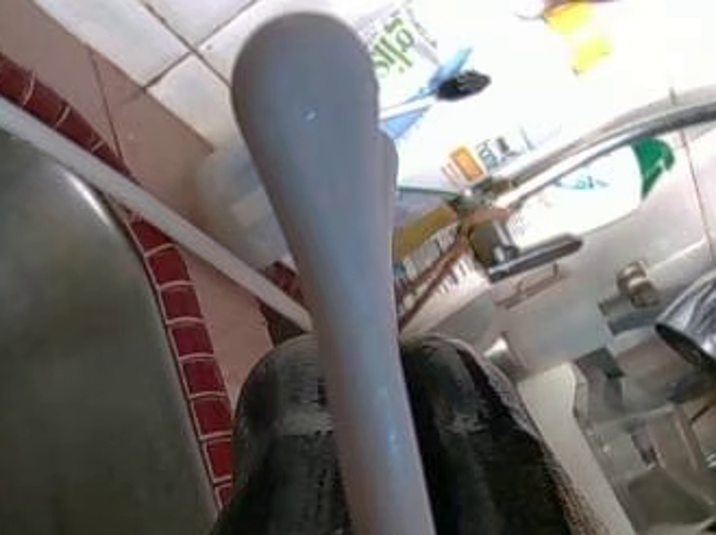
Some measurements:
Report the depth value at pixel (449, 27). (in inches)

About 15.6 inches from the camera.

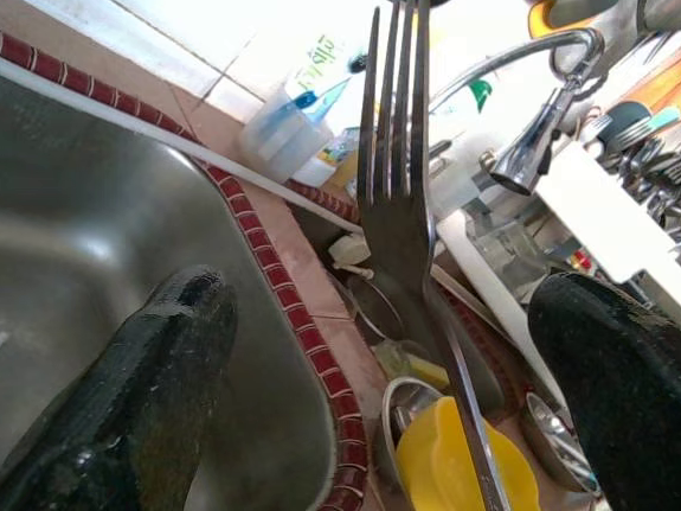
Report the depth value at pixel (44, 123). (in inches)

About 13.3 inches from the camera.

